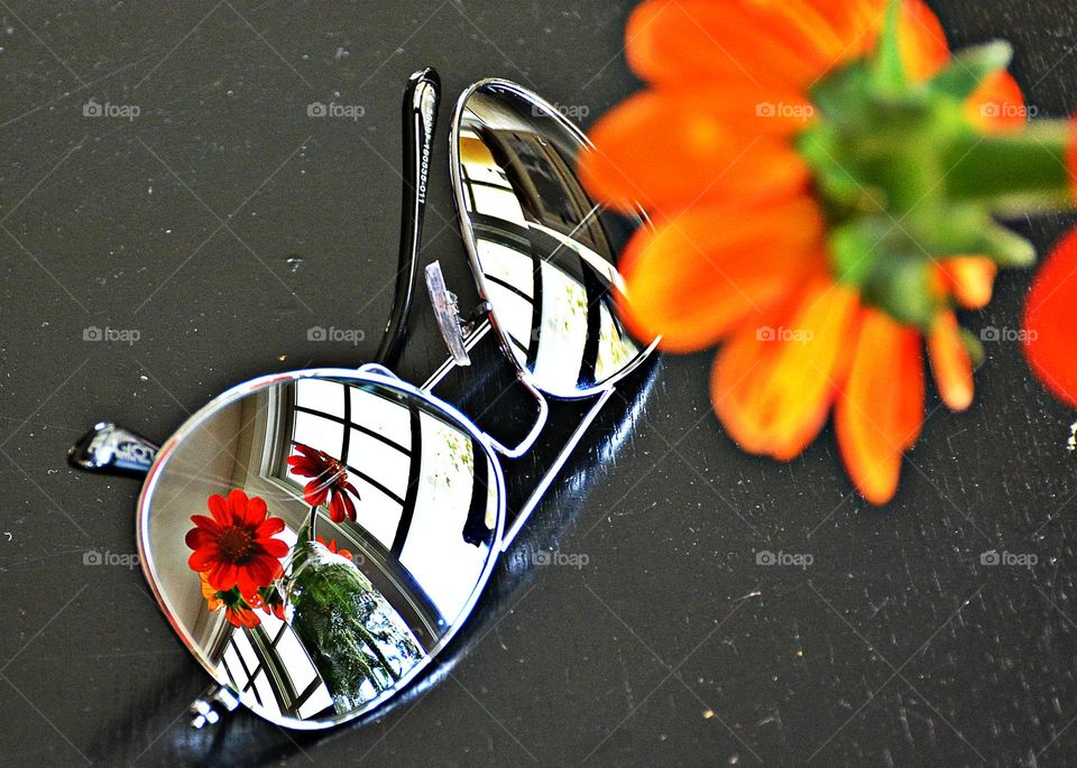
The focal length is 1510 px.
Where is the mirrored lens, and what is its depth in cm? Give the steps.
Position in the image: (358, 551)
Opposite edges: (169, 618), (486, 453)
Size in the image = √((486 − 169)² + (618 − 453)²) = 357 px
Real size ≈ 6.0 cm
Depth = focal length × real size ÷ size in the image = 1510 × 6.0 ÷ 357 = 25.4 cm
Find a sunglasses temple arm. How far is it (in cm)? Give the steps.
Position in the image: (413, 203)
Opposite edges: (393, 367), (426, 68)
Size in the image = √((426 − 393)² + (367 − 68)²) = 301 px
Real size ≈ 5.6 cm
Depth = focal length × real size ÷ size in the image = 1510 × 5.6 ÷ 301 = 28.1 cm
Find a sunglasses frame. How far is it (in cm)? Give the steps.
Position in the image: (378, 375)
Opposite edges: (194, 720), (558, 114)
Size in the image = √((558 − 194)² + (720 − 114)²) = 707 px
Real size ≈ 12.3 cm
Depth = focal length × real size ÷ size in the image = 1510 × 12.3 ÷ 707 = 26.3 cm
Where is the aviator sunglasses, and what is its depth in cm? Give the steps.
Position in the image: (370, 451)
Opposite edges: (195, 724), (586, 141)
Size in the image = √((586 − 195)² + (724 − 141)²) = 702 px
Real size ≈ 12.0 cm
Depth = focal length × real size ÷ size in the image = 1510 × 12.0 ÷ 702 = 25.8 cm
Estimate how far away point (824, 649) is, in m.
0.270
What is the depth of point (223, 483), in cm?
24.6
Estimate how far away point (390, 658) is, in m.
0.258
